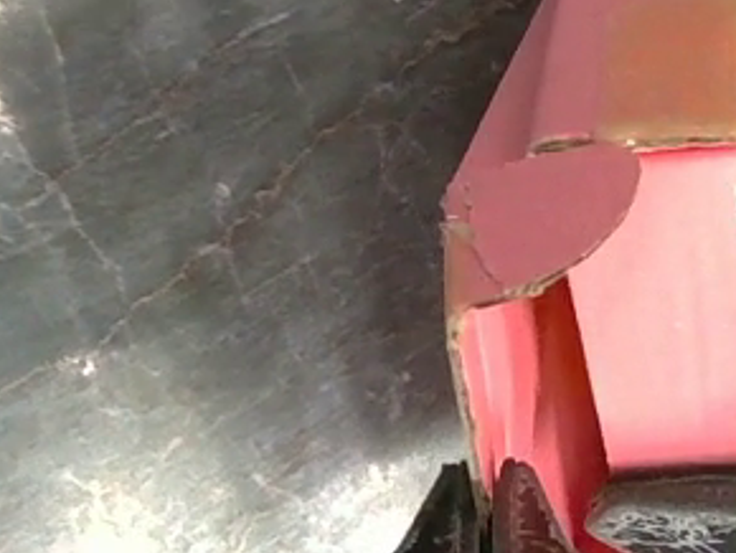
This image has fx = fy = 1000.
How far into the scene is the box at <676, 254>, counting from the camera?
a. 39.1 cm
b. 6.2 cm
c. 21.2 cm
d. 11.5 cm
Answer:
d
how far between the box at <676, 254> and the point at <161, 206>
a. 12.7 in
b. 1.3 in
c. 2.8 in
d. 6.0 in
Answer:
c
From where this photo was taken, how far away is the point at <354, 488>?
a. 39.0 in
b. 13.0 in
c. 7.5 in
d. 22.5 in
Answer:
c
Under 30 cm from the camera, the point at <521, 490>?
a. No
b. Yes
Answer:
b
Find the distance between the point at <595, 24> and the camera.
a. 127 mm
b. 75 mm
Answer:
a
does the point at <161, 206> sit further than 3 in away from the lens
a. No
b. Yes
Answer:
b
